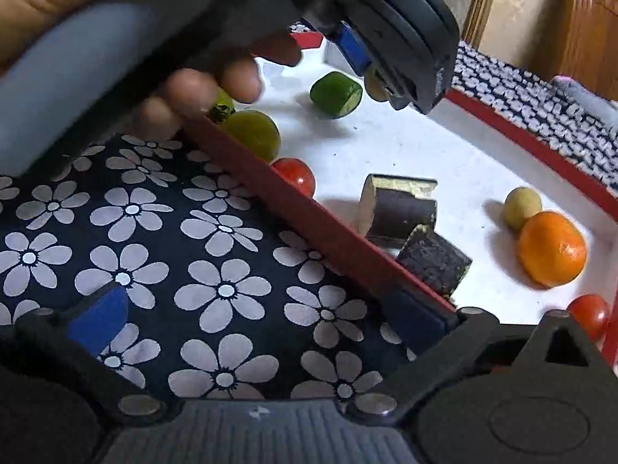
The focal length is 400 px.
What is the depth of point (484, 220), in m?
0.220
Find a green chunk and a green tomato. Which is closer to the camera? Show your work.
Green chunk: pixel (336, 94), depth: about 28.3 cm
Green tomato: pixel (254, 133), depth: about 22.1 cm
Comparison: 22.1 < 28.3
Answer: green tomato
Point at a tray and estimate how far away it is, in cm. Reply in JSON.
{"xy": [316, 230], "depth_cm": 18.0}
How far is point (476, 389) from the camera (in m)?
0.054
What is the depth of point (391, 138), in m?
0.281
